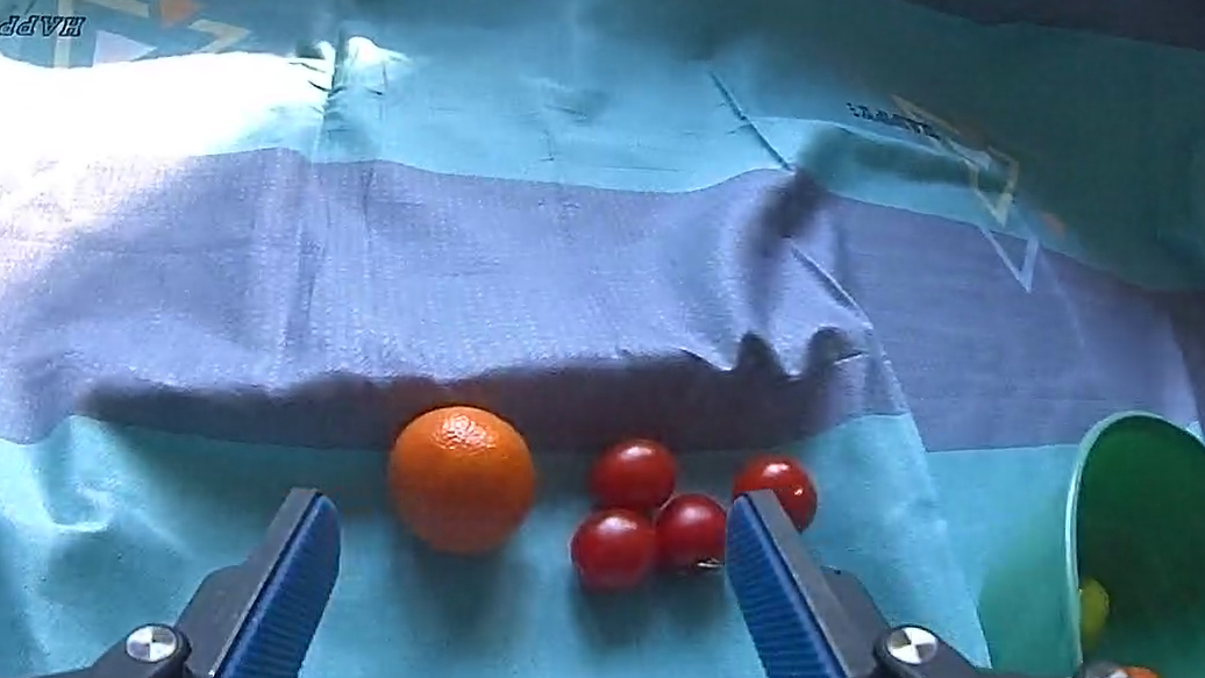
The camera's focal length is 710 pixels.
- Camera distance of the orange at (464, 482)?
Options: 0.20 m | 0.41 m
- 0.20 m
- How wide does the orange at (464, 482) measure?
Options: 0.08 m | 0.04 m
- 0.04 m
